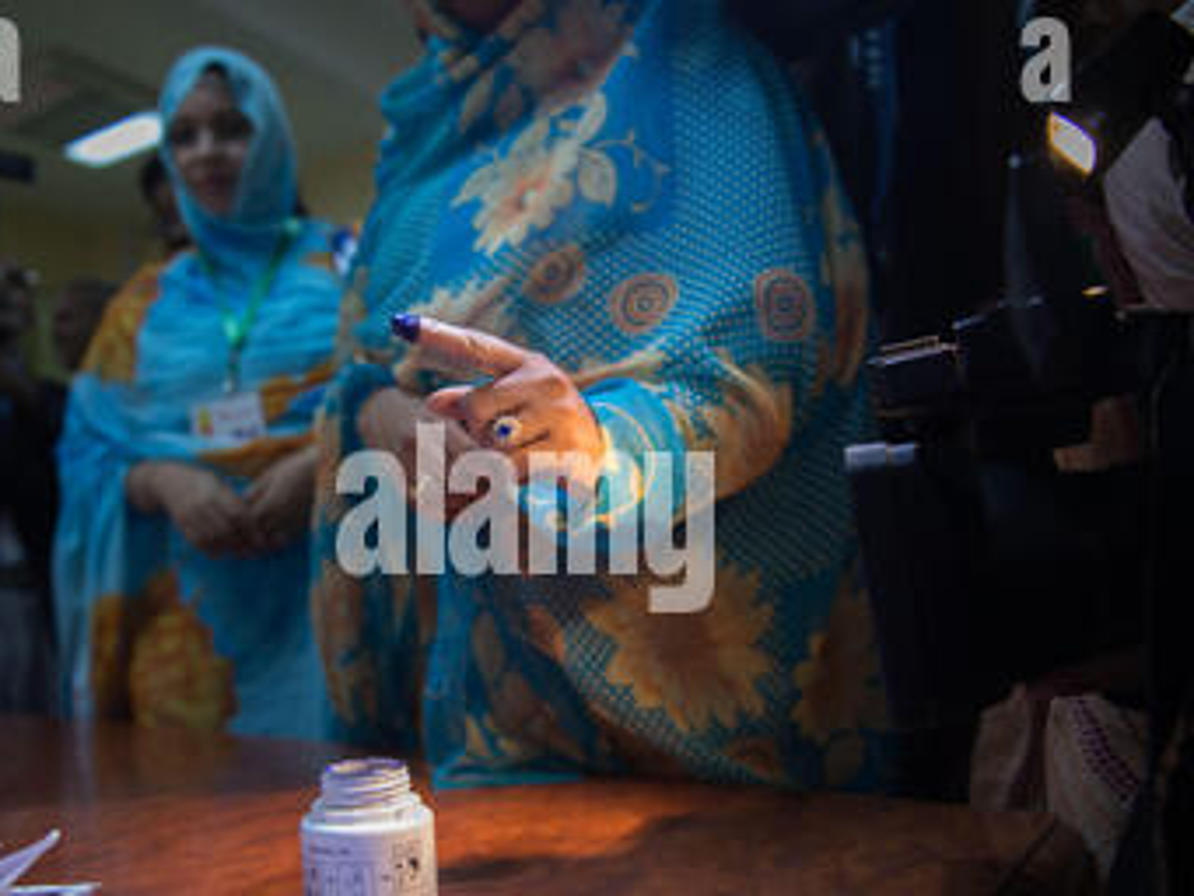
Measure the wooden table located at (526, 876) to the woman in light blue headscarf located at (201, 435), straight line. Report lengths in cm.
93.1cm
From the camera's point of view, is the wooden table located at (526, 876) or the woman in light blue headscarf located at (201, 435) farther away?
The woman in light blue headscarf
